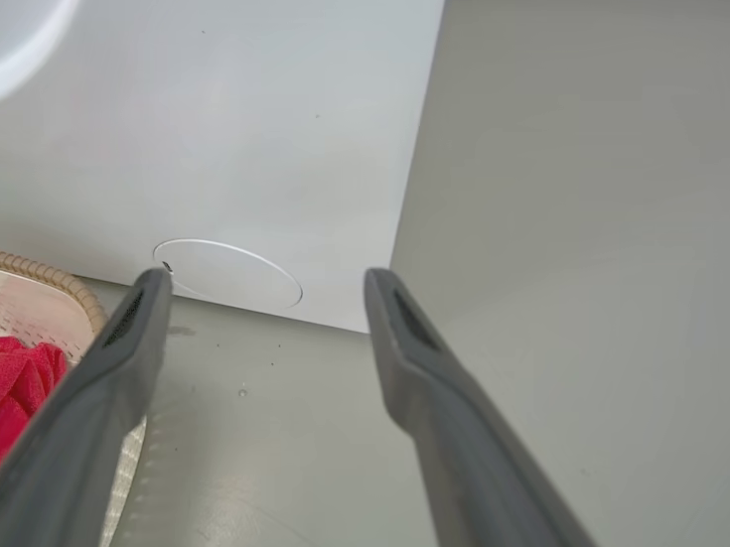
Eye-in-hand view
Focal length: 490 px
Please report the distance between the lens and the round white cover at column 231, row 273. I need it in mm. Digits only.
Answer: 347
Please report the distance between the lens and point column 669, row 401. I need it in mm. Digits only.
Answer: 425
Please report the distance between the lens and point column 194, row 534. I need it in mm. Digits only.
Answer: 350
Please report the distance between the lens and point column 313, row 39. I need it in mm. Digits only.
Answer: 170
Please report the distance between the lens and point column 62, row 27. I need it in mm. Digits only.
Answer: 173
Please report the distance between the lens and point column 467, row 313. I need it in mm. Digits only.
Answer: 453
